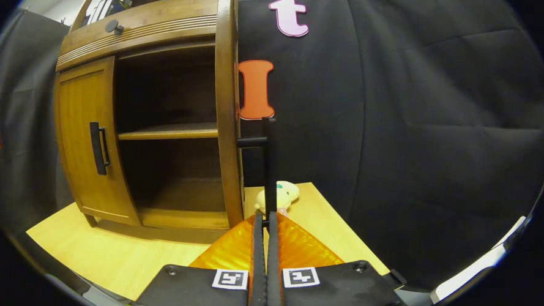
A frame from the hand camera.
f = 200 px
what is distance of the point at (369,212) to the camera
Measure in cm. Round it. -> 90 cm
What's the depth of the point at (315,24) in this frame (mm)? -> 810 mm
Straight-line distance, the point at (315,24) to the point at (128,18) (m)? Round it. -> 0.91 m
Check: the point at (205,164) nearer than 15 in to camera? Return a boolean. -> false
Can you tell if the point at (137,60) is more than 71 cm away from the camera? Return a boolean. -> false
